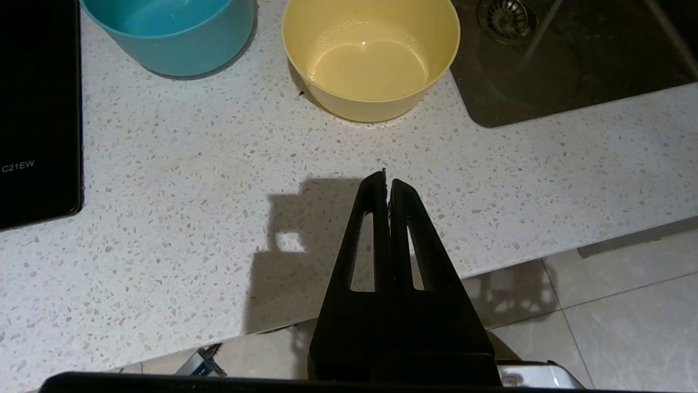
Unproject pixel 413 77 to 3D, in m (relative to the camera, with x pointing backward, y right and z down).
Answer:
(-0.289, 0.052, -0.100)

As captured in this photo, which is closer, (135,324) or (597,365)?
(135,324)

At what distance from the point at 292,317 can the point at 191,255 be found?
0.085m

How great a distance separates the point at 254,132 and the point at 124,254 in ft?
0.423

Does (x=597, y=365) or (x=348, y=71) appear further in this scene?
(x=597, y=365)

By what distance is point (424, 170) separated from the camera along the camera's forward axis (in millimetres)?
272

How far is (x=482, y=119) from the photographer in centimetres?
28.0

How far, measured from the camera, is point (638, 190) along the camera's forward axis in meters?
0.264

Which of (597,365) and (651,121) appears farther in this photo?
(597,365)

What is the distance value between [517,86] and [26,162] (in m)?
0.382

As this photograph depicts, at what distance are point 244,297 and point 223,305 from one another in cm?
1.5

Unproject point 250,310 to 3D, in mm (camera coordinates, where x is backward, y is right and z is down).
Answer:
(-236, -66, 73)

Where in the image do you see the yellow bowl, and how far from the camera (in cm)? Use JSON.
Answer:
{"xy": [371, 54], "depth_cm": 29.7}

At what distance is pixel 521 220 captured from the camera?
25.7 centimetres

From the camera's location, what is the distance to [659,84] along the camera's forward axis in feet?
0.954

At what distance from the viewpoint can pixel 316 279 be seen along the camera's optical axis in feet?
0.799

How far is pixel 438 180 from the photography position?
0.269 meters

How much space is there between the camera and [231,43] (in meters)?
0.271

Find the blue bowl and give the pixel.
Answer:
(169, 33)
